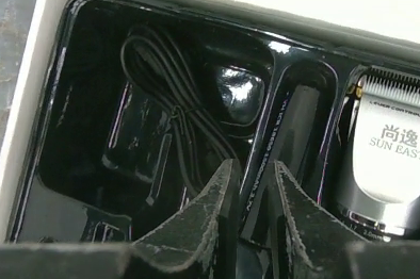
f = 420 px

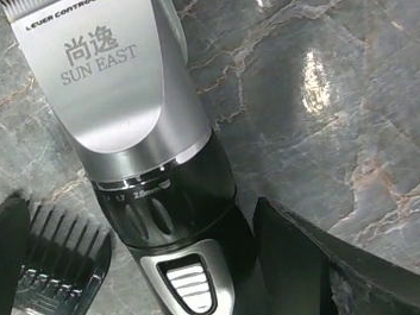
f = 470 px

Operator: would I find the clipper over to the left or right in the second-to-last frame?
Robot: right
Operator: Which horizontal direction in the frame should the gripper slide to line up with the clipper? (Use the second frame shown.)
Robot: left
